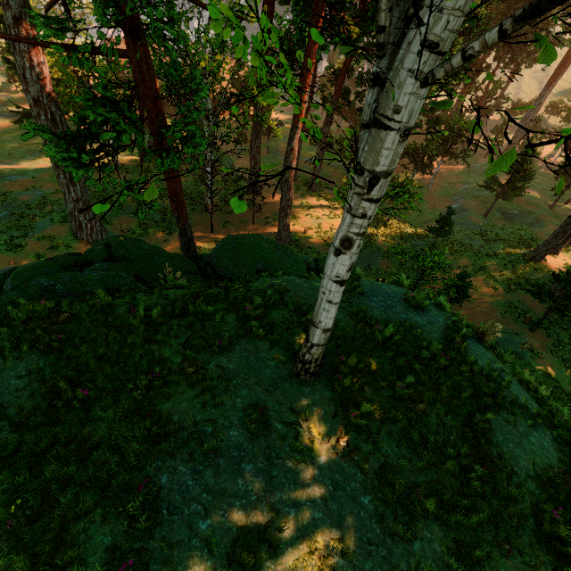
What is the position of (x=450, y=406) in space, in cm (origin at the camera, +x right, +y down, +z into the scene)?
(359, 264, 623)

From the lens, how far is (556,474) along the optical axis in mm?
6074

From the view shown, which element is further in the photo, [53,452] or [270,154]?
[270,154]

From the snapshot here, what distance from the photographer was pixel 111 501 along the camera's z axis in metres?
4.13

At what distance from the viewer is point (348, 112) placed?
163 ft

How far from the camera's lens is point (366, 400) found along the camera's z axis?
19.1 ft

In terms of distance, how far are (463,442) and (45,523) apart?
280 inches

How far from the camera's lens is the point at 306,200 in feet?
98.5

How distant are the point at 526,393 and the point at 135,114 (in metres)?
12.0

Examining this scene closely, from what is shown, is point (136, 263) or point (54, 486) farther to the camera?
point (136, 263)

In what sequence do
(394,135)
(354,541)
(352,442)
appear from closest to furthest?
(394,135) < (354,541) < (352,442)

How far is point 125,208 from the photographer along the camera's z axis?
2452 centimetres

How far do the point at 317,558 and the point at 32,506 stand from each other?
161 inches

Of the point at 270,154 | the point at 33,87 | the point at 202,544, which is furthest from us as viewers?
the point at 270,154

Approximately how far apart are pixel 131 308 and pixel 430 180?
146ft

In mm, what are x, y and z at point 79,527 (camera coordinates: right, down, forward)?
(-2810, 3309, 3900)

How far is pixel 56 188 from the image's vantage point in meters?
28.1

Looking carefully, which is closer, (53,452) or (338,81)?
(53,452)

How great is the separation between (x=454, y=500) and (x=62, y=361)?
24.9 ft

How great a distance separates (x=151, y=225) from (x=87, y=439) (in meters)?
22.5

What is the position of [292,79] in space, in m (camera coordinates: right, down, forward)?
(0.06, -1.96, 2.72)

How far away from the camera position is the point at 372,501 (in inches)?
187

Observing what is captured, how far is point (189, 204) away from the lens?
2630cm
